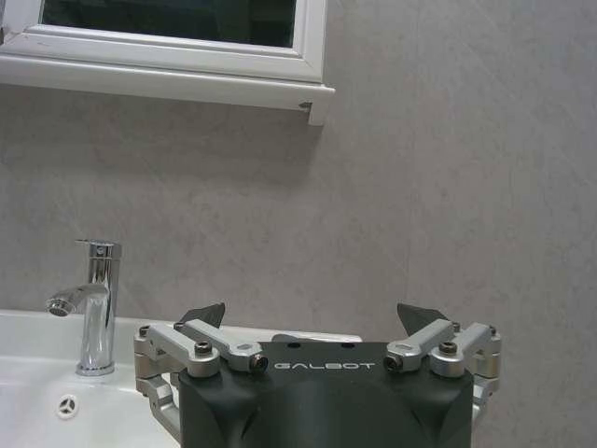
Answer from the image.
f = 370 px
### What's the camera's distance to the spot at (540, 86)?
0.670m

### Estimate depth: the spot at (240, 243).
0.632m

### Checking: how far is the spot at (238, 162) from my camera right now?
0.644m

### From this vantage point, how far off is the spot at (289, 91)?
0.548m

### Check whether the distance from the camera to the spot at (544, 413) exceeds 1m.
no

### The spot at (44, 27) is how far from the camera?
0.542m

